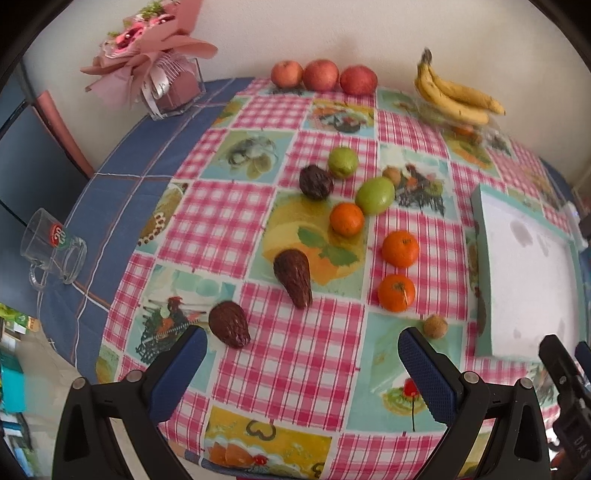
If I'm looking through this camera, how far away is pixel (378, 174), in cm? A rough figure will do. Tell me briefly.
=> About 29 centimetres.
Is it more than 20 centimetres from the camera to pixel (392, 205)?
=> yep
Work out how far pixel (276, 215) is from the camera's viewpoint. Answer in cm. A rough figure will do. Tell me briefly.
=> Roughly 26 centimetres.
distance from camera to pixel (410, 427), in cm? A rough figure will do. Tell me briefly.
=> 14 centimetres.
